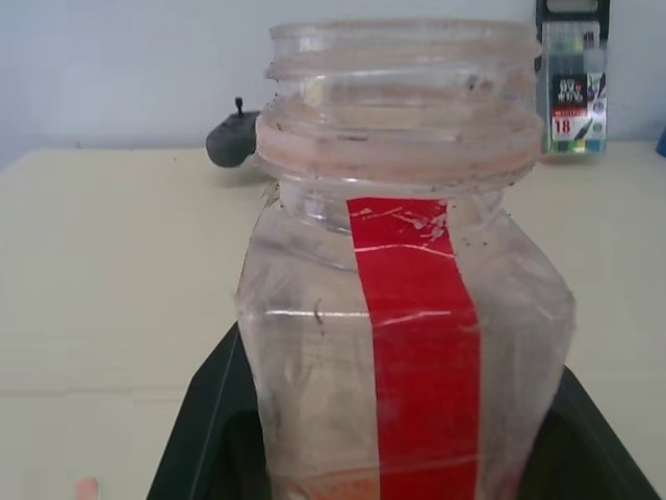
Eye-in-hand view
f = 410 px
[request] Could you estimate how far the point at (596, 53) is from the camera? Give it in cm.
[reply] It's 47.2 centimetres away.
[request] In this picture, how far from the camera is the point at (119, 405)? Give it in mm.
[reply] Roughly 200 millimetres.
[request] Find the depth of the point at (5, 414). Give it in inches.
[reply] Maybe 7.8 inches.
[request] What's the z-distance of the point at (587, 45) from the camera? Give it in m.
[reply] 0.473 metres, roughly.
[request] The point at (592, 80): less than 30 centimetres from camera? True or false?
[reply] False.
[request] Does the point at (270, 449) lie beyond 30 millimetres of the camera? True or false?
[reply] True.
